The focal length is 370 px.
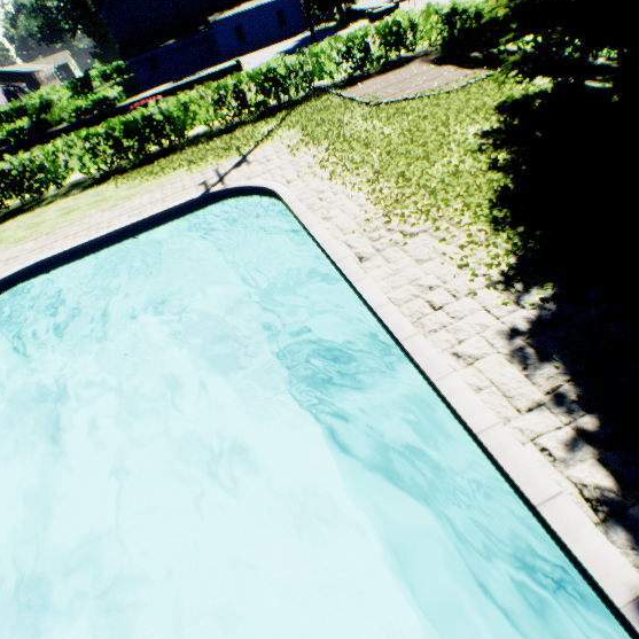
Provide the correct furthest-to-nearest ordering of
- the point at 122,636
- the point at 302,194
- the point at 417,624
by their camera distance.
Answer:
the point at 302,194
the point at 122,636
the point at 417,624

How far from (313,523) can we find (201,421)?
12.5 feet

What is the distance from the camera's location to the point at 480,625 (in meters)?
4.62

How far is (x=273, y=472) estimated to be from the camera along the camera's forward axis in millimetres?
7144

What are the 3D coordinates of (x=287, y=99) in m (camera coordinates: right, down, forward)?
(-1.57, -11.02, 18.53)

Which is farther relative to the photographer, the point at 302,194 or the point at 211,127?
the point at 211,127

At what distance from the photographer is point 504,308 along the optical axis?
5.20 metres

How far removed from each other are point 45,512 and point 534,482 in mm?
9521

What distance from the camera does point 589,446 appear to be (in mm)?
3614

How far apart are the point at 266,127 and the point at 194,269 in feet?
24.1

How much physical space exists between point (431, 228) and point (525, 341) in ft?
10.5

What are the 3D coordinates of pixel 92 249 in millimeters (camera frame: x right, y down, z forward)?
(-7094, -2186, 11712)

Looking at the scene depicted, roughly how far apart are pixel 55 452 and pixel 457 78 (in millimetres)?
17836

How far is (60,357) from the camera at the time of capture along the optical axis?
12853 millimetres

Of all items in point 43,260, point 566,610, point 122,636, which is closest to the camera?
point 566,610

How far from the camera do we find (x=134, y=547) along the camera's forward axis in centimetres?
681

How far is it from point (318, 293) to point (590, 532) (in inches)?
353

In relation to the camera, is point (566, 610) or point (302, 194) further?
point (302, 194)

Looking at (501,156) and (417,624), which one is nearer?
(417,624)

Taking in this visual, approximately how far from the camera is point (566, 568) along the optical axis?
11.2ft

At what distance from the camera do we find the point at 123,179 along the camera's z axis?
52.1 ft

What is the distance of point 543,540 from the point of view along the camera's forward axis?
3.65 m

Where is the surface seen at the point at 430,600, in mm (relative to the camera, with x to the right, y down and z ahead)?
(1535, 3855, 4961)
